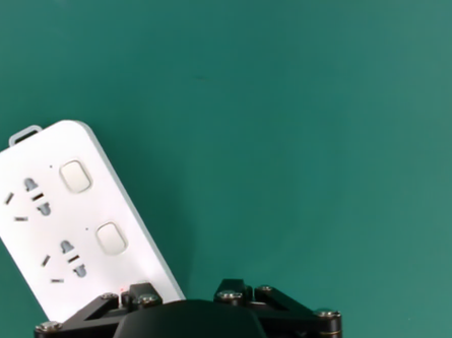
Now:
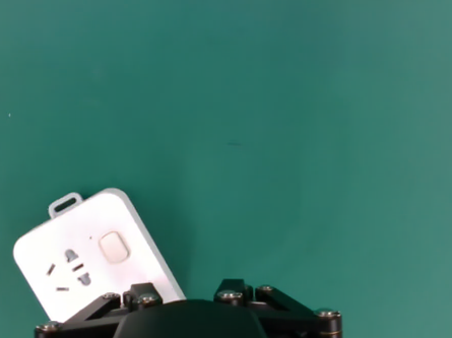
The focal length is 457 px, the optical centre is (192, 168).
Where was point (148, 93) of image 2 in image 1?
[113, 25]
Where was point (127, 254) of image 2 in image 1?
[89, 184]
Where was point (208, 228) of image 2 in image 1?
[174, 165]
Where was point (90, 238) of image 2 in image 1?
[51, 166]
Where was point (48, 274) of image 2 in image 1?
[6, 203]
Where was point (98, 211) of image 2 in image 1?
[58, 139]
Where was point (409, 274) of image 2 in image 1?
[374, 213]
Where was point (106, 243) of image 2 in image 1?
[67, 172]
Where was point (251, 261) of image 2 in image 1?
[217, 199]
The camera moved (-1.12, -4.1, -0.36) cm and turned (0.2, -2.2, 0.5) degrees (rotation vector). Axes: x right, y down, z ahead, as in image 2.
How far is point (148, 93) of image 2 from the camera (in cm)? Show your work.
Same point in image 1: (113, 25)
Lens distortion: small
With the camera's turn undone = (113, 25) rotated by (-0.2, 2.2, -0.5) degrees = (130, 28)
Parallax in y = 28 - 93 = -65 px
Pixels from centre = 28 - 168 = -140 px
Depth = (focal length · move down - pixels from centre · move ahead) / parallax = (457 · (-4.1) - (-140) · (-0.36)) / (-65) = (-1873.7 - 50.4) / (-65) = -1924.1 / (-65) = 29.6 cm
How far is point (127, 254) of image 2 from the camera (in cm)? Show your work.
Same point in image 1: (89, 184)
Lens distortion: small
With the camera's turn undone = (89, 184) rotated by (-0.2, 2.2, -0.5) degrees = (107, 186)
Parallax in y = 186 - 254 = -68 px
Pixels from centre = 186 - 168 = 18 px
Depth = (focal length · move down - pixels from centre · move ahead) / parallax = (457 · (-4.1) - 18 · (-0.36)) / (-68) = (-1873.7 - (-6.48)) / (-68) = -1867.22 / (-68) = 27.5 cm
